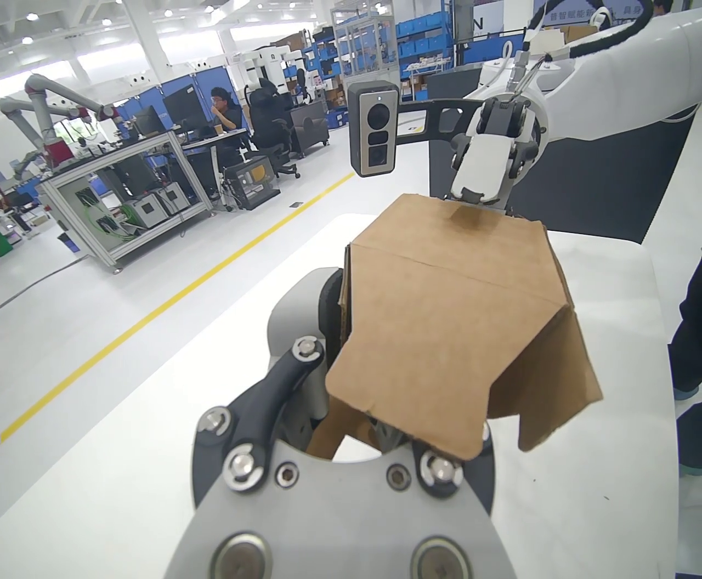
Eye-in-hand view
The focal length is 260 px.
the spot at pixel (x=157, y=19) observed depth - 4.4m
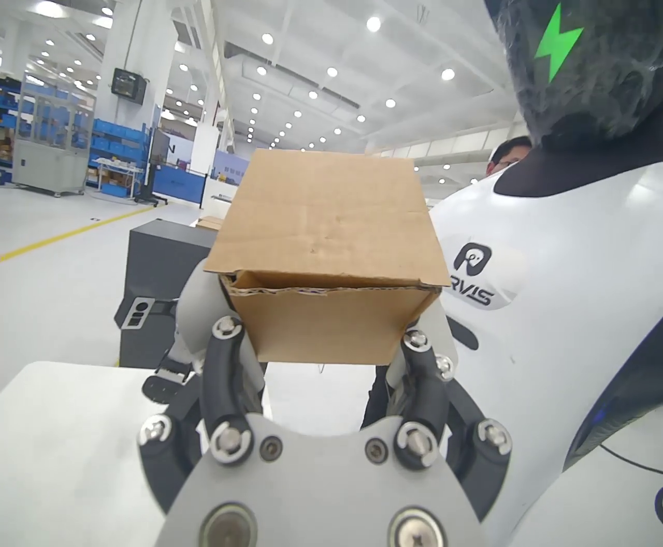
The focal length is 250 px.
the spot at pixel (x=83, y=504) observed depth - 0.3m
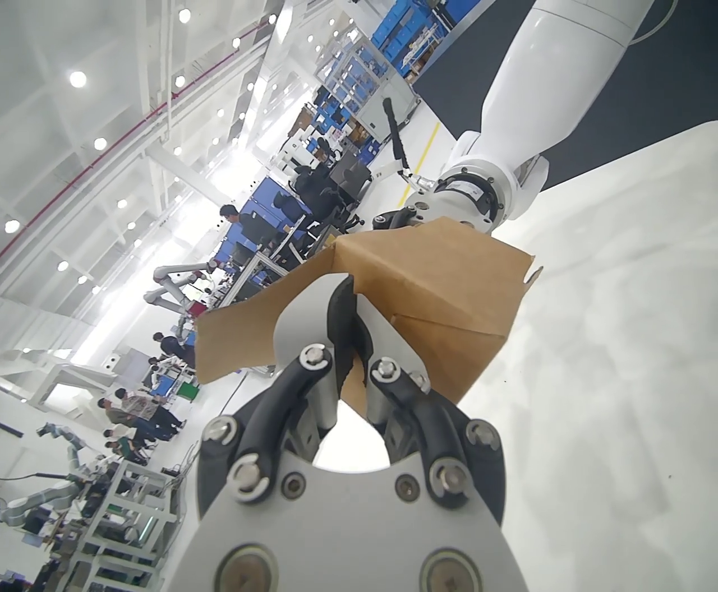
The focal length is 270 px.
the spot at pixel (x=99, y=415) observed depth - 5.2m
